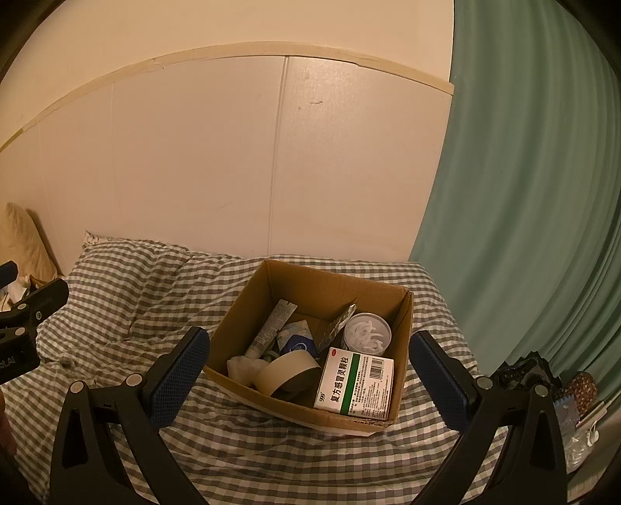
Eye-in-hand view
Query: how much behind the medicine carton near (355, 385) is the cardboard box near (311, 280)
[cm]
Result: 12.7 cm.
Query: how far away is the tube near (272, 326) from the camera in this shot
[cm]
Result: 34.3 cm.
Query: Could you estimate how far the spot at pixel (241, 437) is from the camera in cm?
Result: 21.8 cm.
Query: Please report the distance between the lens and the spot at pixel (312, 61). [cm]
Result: 31.0 cm.
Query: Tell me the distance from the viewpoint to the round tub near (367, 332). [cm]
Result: 29.8 cm.
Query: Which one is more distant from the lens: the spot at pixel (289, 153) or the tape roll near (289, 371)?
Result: The spot at pixel (289, 153).
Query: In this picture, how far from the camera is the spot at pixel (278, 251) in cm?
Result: 52.8 cm.
